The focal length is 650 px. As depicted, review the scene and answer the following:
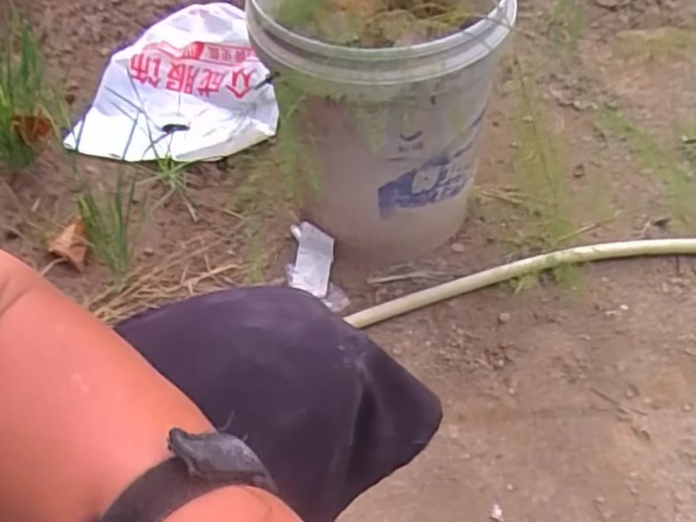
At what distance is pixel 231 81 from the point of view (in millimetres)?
1193

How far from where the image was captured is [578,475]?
73.8cm

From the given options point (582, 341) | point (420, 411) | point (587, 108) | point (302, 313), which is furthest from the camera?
point (587, 108)

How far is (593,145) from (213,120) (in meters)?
0.64

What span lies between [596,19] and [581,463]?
0.87 meters

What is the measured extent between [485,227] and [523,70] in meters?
0.37

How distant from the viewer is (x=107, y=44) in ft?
4.46

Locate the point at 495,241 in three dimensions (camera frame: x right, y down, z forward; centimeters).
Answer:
(22.1, -2.7, 96.3)

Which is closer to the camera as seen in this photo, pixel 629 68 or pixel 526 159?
pixel 526 159

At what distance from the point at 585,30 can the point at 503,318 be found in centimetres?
64.3

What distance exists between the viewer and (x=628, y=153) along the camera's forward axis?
3.408ft

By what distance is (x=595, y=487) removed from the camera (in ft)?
2.39

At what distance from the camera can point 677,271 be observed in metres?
0.90

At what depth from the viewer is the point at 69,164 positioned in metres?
1.12

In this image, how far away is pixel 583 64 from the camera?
1164mm

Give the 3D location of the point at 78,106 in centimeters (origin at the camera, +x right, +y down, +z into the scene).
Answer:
(-51.1, -29.3, 128.0)

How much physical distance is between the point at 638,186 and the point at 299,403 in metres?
0.85

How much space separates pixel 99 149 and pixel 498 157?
688 mm

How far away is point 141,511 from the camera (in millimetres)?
213

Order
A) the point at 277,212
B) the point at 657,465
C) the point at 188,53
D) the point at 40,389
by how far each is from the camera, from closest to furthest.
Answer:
the point at 40,389
the point at 657,465
the point at 277,212
the point at 188,53

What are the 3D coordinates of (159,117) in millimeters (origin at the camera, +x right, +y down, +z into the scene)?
(-333, -253, 1184)

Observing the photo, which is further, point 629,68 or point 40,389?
point 629,68

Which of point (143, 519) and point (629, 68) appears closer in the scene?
point (143, 519)
